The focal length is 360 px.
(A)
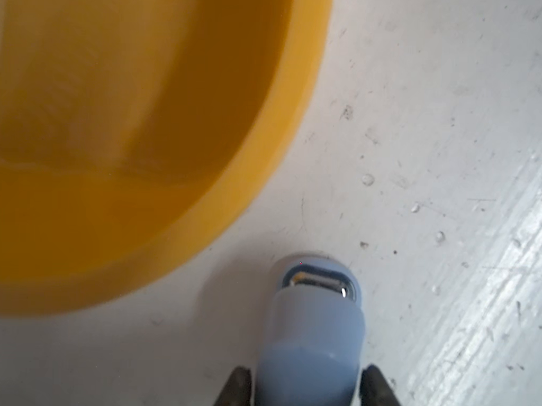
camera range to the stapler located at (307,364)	85 millimetres
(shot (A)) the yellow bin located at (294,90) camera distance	52 millimetres
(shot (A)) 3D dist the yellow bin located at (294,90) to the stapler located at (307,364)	61 millimetres
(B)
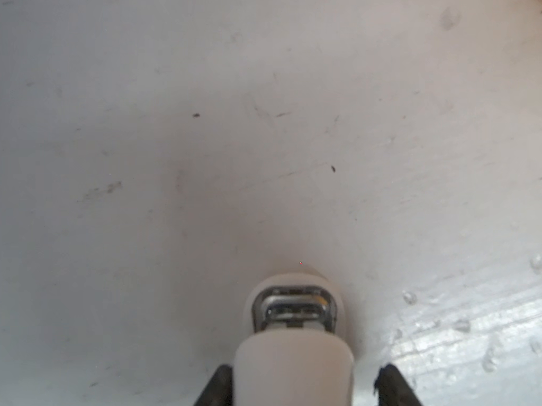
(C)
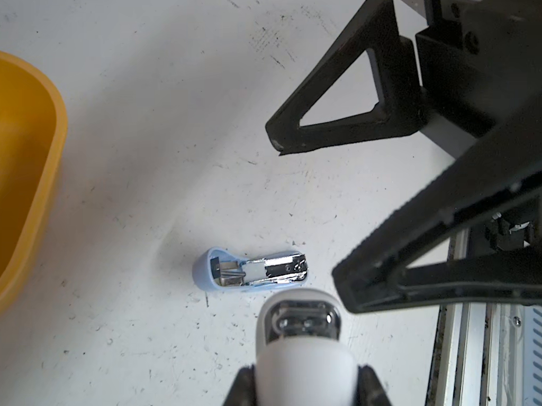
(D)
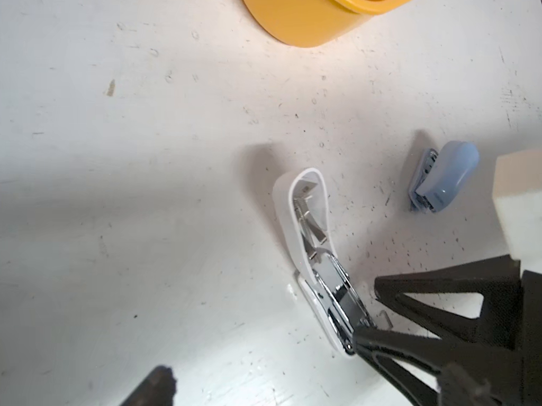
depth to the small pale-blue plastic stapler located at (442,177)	250 millimetres
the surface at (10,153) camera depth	151 millimetres
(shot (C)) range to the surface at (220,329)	280 millimetres
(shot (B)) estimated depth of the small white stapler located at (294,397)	73 millimetres
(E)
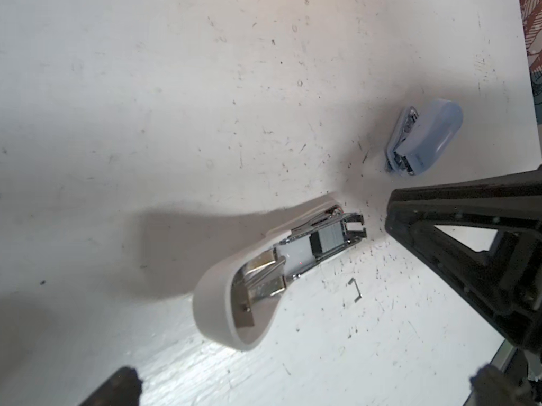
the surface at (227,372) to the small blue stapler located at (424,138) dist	174 millimetres
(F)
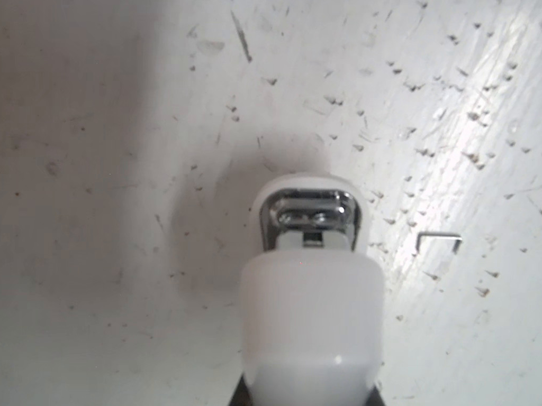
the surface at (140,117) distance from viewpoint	102 millimetres
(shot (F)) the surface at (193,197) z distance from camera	110 millimetres
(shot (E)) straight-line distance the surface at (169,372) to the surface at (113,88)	99 millimetres
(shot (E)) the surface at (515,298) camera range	155 millimetres
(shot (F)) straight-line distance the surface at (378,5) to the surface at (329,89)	22 millimetres
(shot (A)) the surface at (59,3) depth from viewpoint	123 millimetres
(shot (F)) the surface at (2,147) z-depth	111 millimetres
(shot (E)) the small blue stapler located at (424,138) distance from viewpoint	225 millimetres
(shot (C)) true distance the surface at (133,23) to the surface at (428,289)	361 millimetres
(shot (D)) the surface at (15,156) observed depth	151 millimetres
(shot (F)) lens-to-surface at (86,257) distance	123 millimetres
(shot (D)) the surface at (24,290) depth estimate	147 millimetres
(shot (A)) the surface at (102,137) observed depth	124 millimetres
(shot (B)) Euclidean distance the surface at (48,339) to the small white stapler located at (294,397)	82 millimetres
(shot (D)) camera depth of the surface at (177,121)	187 millimetres
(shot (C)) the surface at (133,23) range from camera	351 millimetres
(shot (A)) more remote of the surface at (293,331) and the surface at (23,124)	The surface at (23,124)
